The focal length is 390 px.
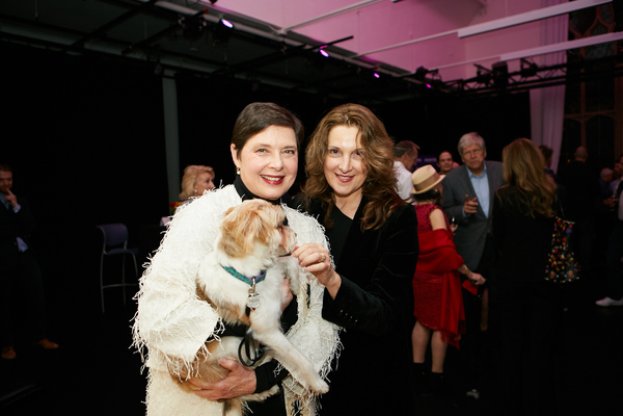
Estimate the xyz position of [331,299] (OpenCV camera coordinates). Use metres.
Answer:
(0.07, 0.32, 1.38)

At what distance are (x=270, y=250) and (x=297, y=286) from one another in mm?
292

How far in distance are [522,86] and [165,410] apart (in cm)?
1307

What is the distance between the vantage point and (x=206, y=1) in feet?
21.7

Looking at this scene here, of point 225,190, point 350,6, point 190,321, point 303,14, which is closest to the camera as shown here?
point 190,321

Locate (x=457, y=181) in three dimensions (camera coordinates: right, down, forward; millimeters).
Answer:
(1636, -297, 4344)

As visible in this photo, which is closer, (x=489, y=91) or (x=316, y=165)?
(x=316, y=165)

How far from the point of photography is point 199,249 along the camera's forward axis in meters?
1.38

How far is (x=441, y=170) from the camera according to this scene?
7664 millimetres

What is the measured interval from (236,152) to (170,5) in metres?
6.20

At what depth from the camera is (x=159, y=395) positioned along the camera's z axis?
4.75ft

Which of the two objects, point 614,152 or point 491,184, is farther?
point 614,152

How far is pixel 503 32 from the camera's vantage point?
12969 millimetres

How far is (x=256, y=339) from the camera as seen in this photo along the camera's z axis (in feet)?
4.45

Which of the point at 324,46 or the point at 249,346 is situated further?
the point at 324,46

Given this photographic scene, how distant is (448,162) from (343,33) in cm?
483

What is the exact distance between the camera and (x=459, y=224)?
13.9ft

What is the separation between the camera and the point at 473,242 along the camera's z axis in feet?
13.6

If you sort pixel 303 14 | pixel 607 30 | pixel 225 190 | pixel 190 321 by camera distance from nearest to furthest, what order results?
pixel 190 321
pixel 225 190
pixel 303 14
pixel 607 30

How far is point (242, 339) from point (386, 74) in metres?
10.5

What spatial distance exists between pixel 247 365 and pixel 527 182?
2644 millimetres

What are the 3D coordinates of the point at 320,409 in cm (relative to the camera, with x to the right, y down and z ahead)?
(4, 85, 163)

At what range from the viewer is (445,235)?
130 inches
